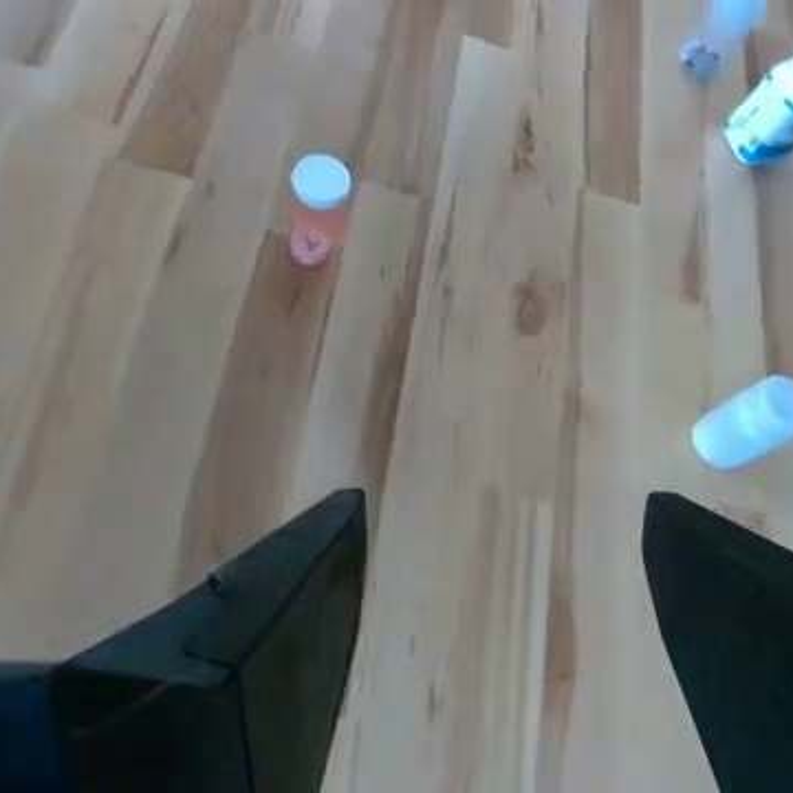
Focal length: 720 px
1. From the camera's view, which side of the white-capped bottle @ (761,419) should I push, right or left, to slide it toward the white cap @ (320,179)?
right
2. A person stands across from the camera looking straight at it. To that person, is the white-capped bottle @ (761,419) on the right or left side of the white cap @ (320,179)?
left
